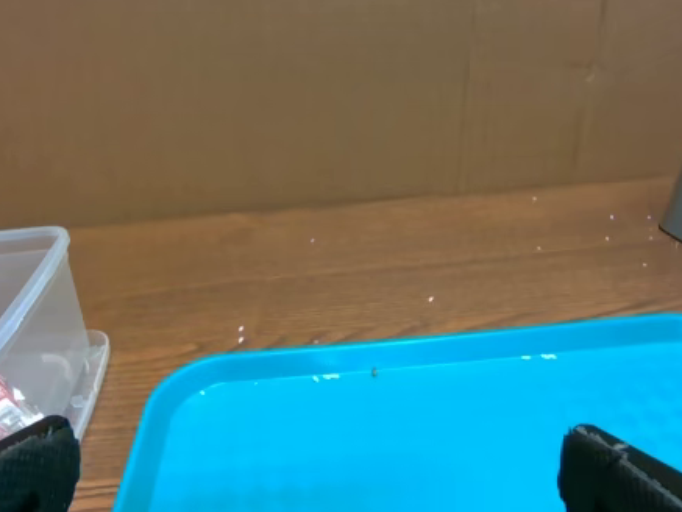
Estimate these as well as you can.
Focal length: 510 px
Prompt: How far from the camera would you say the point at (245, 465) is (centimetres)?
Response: About 29.0 cm

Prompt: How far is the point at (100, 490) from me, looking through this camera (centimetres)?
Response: About 27.9 cm

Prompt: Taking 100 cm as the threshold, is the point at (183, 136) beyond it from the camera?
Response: No

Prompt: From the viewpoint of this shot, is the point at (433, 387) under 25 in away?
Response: Yes

